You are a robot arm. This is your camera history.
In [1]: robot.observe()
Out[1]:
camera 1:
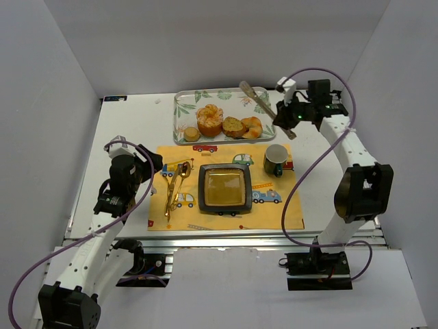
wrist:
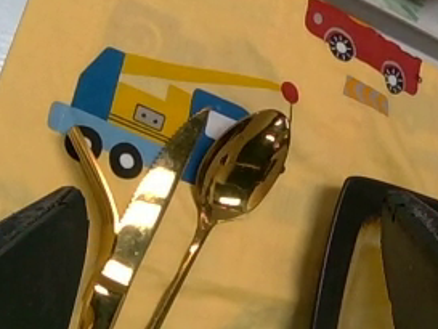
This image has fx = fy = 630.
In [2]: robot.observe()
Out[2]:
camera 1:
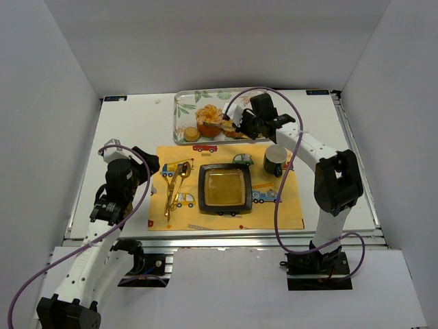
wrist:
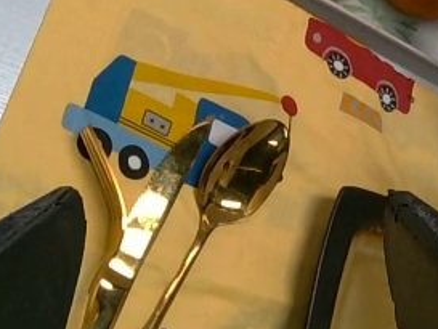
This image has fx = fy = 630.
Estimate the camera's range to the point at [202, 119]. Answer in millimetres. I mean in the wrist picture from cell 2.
364 mm
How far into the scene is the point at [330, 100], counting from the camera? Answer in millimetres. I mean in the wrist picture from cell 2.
414 mm
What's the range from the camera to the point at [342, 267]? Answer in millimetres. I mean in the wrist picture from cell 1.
354 mm
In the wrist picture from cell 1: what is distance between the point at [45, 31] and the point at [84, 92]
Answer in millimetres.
35 mm
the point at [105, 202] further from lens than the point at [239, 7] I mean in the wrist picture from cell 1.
No
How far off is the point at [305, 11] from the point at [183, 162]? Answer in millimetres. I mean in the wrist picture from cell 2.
142 mm
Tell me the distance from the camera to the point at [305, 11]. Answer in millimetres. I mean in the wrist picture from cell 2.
415 mm
